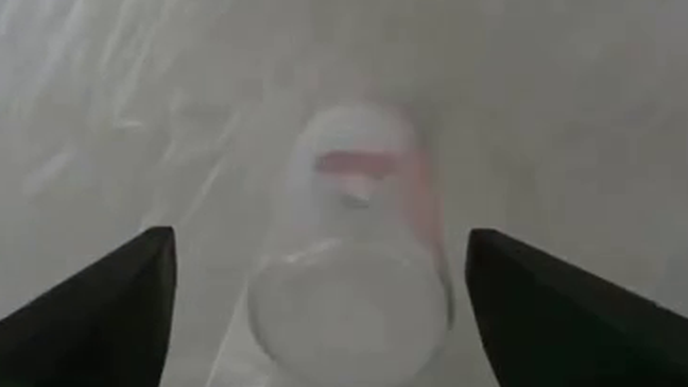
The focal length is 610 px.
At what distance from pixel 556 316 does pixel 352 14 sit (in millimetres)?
80

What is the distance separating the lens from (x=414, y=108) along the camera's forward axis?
5.73 inches

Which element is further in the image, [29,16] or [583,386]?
[29,16]

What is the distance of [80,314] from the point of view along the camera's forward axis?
0.226 feet

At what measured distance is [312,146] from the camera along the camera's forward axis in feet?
0.480

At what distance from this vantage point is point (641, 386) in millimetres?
70

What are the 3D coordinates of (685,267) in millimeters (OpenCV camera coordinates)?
(83, 18, 164)

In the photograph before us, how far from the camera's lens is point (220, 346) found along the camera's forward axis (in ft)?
0.608

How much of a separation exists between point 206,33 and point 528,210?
89 millimetres

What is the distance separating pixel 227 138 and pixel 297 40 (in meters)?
0.031

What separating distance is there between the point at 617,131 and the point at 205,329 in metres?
0.122

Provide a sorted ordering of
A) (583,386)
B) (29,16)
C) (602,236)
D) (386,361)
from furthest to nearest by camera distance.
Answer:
(602,236), (29,16), (386,361), (583,386)

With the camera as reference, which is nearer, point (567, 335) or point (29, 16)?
point (567, 335)

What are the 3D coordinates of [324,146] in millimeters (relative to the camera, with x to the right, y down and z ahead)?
(-5, -11, 144)

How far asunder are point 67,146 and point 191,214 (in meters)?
0.038

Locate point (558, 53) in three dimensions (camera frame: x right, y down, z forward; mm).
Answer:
(46, -31, 138)

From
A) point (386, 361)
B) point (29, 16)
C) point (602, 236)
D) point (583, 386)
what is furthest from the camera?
point (602, 236)

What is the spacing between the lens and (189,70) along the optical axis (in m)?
0.143

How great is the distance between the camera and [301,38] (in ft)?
0.453

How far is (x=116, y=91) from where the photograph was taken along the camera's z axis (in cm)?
14.6

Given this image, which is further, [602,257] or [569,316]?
[602,257]

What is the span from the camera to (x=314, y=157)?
0.144 m

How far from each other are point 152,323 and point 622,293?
0.064 m
